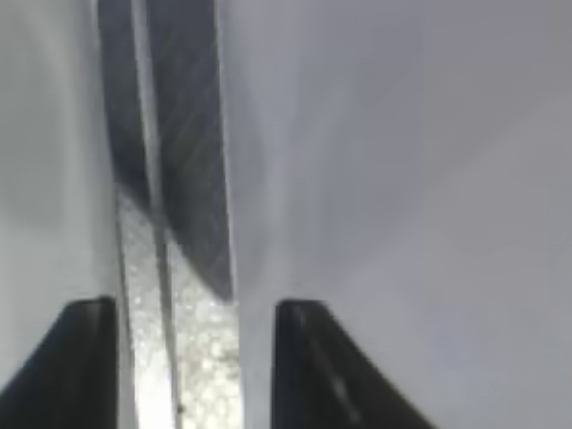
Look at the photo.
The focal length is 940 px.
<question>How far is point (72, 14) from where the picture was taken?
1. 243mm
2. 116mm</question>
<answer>2</answer>
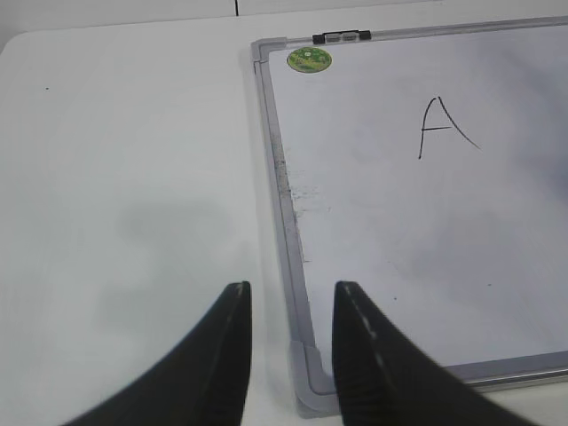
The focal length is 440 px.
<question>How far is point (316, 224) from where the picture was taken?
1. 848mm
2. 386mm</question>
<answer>2</answer>
